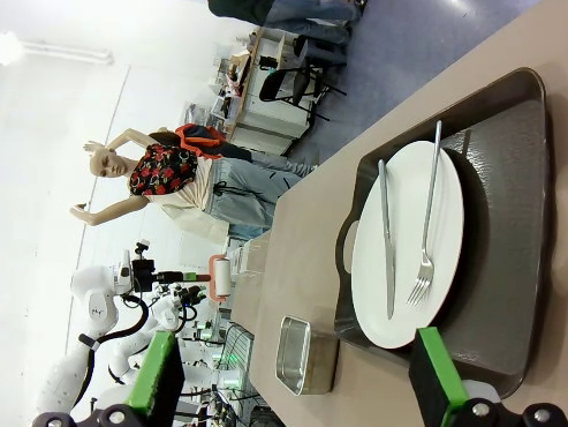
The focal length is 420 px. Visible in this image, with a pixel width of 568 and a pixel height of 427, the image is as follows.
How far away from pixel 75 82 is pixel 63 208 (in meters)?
1.35

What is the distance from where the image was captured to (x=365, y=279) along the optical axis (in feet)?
1.87

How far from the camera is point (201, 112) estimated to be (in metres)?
4.39

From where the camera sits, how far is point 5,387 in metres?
3.52

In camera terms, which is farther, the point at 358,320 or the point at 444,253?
the point at 358,320

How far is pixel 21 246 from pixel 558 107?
4.53 m

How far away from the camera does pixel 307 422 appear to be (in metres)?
0.71

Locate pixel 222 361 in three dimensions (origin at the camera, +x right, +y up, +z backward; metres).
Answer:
(-0.440, -1.043, -2.816)

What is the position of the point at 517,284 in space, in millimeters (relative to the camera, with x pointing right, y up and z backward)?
(200, -60, -316)

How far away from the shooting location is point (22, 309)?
3663 mm

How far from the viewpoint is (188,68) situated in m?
4.33

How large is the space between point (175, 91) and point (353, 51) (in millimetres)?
2022

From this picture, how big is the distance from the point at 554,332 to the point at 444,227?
0.575 feet

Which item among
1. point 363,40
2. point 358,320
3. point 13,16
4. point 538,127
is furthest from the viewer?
point 13,16

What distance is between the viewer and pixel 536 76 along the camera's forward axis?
0.31 m

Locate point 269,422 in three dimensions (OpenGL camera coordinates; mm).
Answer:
(-99, -1218, -2234)

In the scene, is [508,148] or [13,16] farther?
[13,16]

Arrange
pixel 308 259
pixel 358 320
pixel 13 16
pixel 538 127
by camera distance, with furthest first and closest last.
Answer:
pixel 13 16, pixel 308 259, pixel 358 320, pixel 538 127

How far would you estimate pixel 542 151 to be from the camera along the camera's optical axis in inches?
11.68

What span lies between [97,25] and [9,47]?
112.2cm

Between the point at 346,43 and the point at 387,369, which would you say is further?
the point at 346,43

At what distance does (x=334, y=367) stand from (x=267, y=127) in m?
3.93

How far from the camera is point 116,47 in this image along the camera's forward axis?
400.8cm
